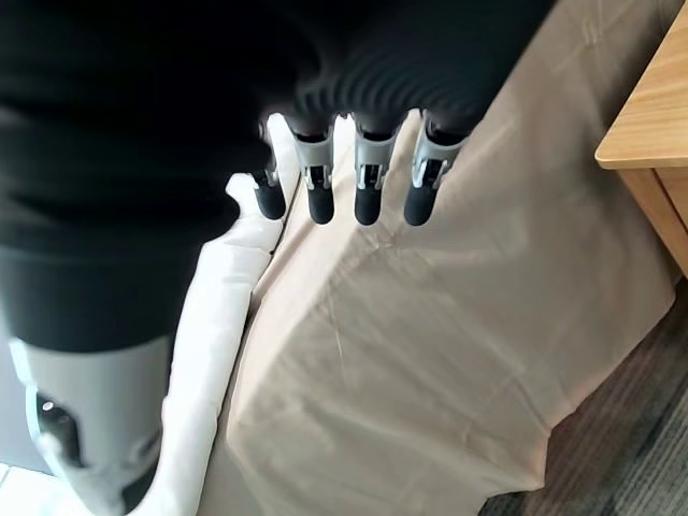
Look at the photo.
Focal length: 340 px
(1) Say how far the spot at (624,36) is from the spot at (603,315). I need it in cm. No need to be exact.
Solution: 31
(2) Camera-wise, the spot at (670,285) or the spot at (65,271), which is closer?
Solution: spot at (65,271)
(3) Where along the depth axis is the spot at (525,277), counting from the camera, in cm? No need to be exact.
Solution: 40
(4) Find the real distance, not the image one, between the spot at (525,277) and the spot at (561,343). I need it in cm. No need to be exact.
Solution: 11
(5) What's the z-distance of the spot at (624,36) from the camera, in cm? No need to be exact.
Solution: 34
